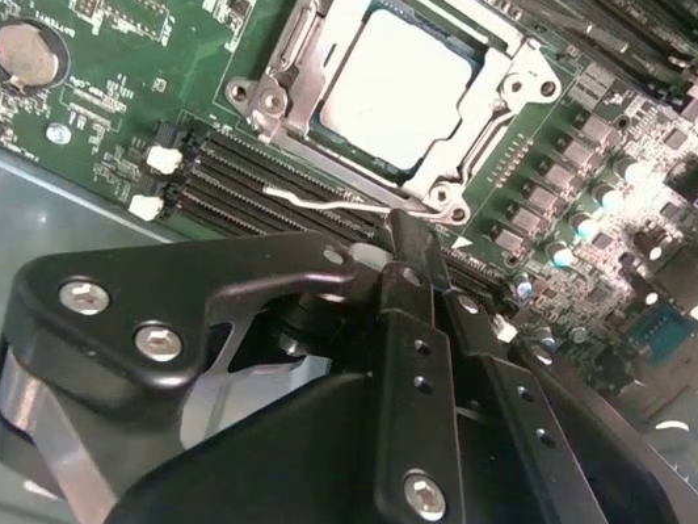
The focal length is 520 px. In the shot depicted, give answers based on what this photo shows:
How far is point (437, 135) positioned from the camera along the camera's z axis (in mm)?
187

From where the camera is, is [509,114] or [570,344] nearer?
[509,114]

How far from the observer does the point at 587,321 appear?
0.766 ft

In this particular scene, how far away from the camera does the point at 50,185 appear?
204 mm

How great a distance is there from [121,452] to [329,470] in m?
0.027

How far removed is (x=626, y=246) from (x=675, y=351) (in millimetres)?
55

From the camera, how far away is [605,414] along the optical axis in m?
0.104

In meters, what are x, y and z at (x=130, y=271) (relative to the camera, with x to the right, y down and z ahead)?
(-0.033, 0.001, 0.081)

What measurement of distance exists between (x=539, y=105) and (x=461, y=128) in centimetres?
3.1

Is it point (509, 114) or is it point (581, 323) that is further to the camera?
point (581, 323)

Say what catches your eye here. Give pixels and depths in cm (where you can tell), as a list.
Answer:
- thin latch wire [353,205]
- socket [400,80]: 17.8 cm

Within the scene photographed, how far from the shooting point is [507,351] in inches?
4.59

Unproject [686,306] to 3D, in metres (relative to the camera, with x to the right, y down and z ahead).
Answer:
(0.134, 0.018, 0.198)

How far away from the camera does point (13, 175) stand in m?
0.200

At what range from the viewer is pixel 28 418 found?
7.3 cm

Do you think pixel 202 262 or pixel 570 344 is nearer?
pixel 202 262

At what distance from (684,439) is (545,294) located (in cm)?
7.7

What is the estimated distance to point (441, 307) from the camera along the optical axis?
0.122 m
